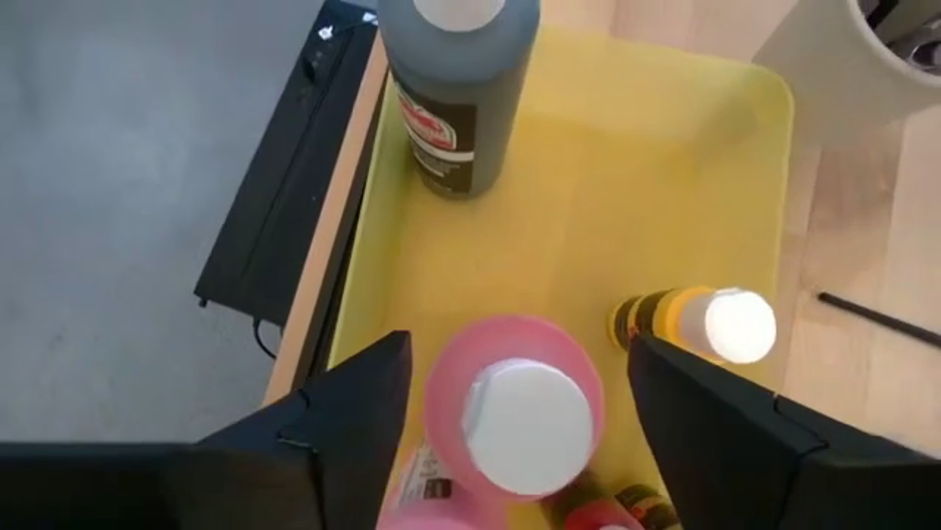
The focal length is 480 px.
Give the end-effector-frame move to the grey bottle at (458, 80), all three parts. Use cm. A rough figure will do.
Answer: Expressed in the hand's own frame, the displacement to the grey bottle at (458, 80) is 2 cm left, 6 cm up and 6 cm forward.
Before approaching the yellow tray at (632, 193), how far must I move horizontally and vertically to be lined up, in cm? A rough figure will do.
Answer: In the wrist camera view, aligning the jaws with the yellow tray at (632, 193) takes a move of 8 cm right and 0 cm up.
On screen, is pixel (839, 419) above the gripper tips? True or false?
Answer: False.
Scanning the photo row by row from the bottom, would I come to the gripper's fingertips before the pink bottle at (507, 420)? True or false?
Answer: False.
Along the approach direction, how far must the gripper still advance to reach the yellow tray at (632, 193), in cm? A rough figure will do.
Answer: In the gripper's forward direction, the gap from the tips to the yellow tray at (632, 193) measures 18 cm.
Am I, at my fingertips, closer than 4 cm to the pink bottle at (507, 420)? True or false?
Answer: true
